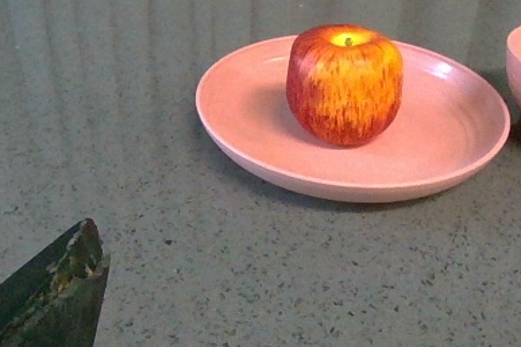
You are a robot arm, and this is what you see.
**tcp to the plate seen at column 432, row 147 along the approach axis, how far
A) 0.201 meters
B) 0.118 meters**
A

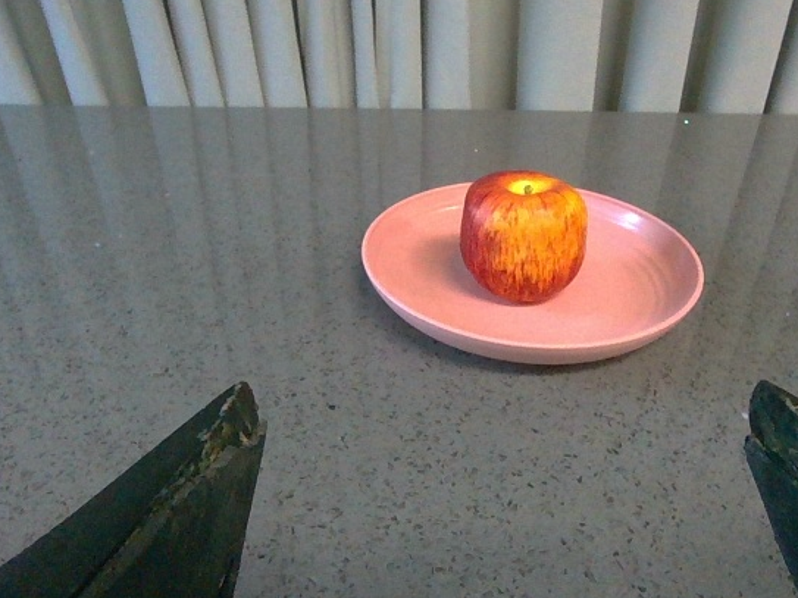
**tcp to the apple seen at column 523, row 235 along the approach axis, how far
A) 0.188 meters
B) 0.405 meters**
A

